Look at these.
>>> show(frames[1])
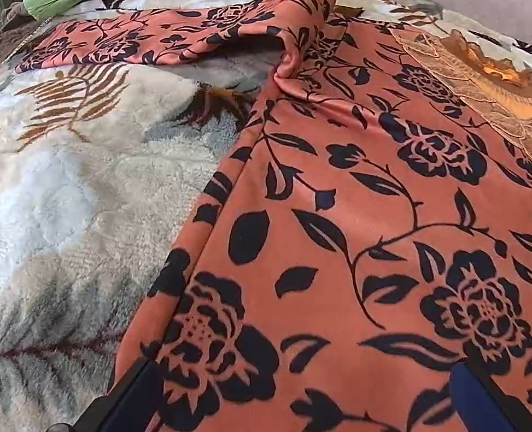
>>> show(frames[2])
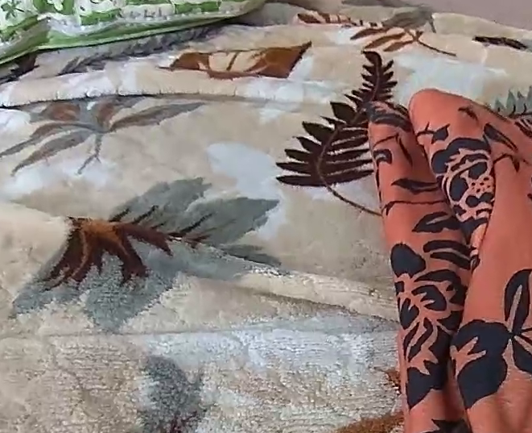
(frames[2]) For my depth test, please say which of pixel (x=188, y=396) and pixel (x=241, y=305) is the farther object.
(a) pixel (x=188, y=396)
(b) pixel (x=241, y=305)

b

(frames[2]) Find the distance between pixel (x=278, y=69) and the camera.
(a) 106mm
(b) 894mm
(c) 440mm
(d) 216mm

c

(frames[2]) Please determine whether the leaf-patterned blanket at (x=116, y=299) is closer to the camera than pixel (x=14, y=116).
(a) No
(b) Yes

b

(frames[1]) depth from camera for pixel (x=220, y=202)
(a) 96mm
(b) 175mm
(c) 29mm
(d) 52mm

b

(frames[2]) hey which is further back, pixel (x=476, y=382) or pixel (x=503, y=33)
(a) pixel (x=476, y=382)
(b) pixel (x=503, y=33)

b

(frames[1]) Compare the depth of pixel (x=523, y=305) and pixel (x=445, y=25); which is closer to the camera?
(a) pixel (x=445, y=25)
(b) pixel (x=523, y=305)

b

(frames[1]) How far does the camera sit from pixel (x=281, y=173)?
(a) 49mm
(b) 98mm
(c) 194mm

c

